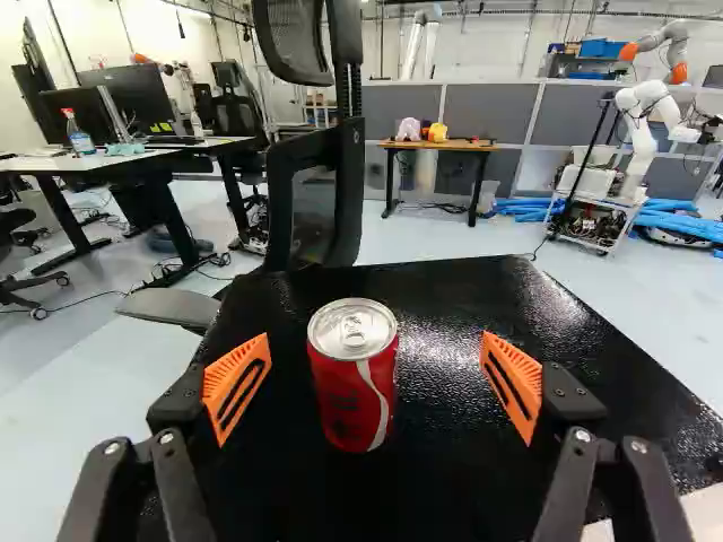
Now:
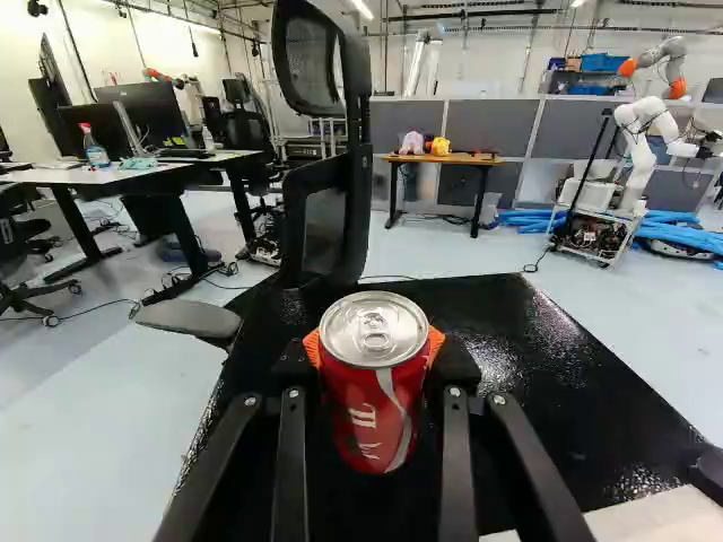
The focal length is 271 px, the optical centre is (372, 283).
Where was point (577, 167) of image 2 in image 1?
[577, 153]
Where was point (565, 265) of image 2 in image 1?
[563, 254]
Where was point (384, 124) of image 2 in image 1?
[380, 109]
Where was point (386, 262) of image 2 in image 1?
[382, 251]
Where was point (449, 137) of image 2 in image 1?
[446, 123]
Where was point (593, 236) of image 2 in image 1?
[592, 224]
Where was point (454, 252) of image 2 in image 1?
[451, 241]
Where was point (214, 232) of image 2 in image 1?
[206, 222]
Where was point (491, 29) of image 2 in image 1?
[490, 13]
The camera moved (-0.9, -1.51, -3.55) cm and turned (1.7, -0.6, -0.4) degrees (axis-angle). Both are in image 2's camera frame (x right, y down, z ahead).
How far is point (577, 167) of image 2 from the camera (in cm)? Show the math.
Match in image 1: (577, 153)
Lens distortion: small
Without the rotation = (577, 153) rotated by (-1.7, 0.6, 0.4) degrees = (580, 163)
Disparity in y = 163 − 167 = -4 px, too small to triangulate
Depth ≈ 209.7 cm
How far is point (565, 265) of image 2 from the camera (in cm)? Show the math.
Match in image 1: (563, 254)
Lens distortion: small
Without the rotation = (563, 254) rotated by (-1.7, 0.6, 0.4) degrees = (567, 263)
Disparity in x = 567 − 565 = 2 px, too small to triangulate
Depth ≈ 222.3 cm
